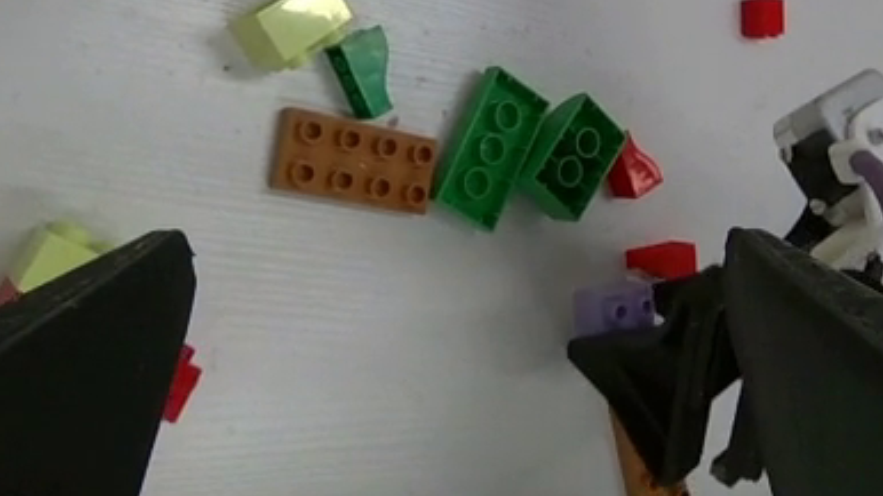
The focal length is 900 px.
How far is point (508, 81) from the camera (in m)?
0.384
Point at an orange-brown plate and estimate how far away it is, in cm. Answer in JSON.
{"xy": [355, 161], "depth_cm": 34.6}
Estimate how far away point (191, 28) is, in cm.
32.1
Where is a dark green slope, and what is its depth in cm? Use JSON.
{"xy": [360, 72], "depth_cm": 34.0}
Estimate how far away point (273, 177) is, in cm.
33.5
